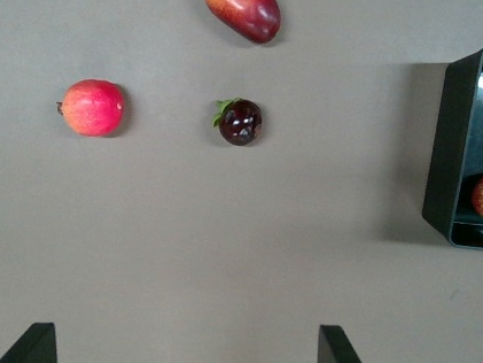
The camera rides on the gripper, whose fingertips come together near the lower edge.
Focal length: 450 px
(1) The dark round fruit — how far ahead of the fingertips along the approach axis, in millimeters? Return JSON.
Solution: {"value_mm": 420}
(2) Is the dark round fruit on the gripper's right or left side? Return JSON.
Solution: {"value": "right"}
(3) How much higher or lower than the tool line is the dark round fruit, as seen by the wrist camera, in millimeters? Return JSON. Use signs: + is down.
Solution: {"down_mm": -98}
